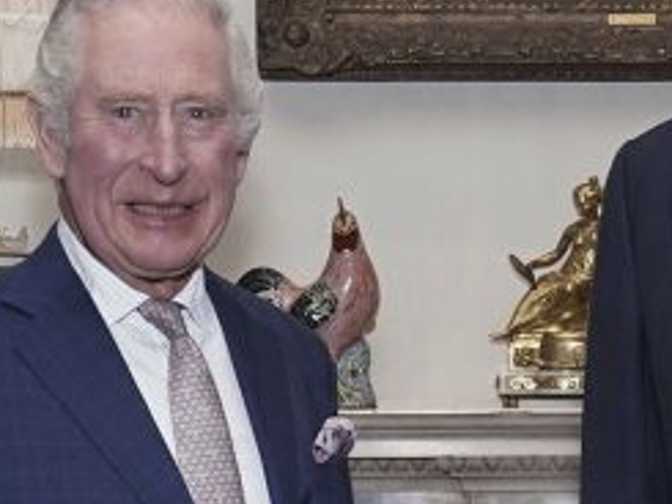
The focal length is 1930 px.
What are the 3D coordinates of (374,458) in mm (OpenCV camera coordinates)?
(67, 357, 3354)

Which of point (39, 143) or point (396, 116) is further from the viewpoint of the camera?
point (396, 116)

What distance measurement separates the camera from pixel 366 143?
3602 millimetres

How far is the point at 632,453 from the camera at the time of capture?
6.76 ft

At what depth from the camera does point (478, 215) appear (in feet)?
11.8

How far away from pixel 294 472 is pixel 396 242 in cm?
173

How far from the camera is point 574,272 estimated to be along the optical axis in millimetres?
3408

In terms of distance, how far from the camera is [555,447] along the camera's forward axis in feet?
10.9

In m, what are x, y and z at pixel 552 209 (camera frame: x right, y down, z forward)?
(0.41, -0.08, 3.61)

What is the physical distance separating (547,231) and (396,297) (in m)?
0.31

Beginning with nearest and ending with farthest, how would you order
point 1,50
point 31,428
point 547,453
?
point 31,428 < point 1,50 < point 547,453

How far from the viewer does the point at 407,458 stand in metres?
3.35

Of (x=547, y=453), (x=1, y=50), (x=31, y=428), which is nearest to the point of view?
(x=31, y=428)

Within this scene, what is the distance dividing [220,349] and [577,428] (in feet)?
4.76

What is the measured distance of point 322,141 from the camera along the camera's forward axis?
3.61 meters

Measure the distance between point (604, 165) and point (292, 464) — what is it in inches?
71.3

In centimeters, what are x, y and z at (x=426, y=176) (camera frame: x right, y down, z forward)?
(17, -14, 361)

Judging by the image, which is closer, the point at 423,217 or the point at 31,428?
the point at 31,428

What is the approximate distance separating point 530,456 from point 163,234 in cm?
163

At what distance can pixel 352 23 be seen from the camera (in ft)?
11.5

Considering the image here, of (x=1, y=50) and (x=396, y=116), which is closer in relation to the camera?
(x=1, y=50)

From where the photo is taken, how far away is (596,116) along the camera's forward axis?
359cm

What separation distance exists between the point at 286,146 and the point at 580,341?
2.20 ft
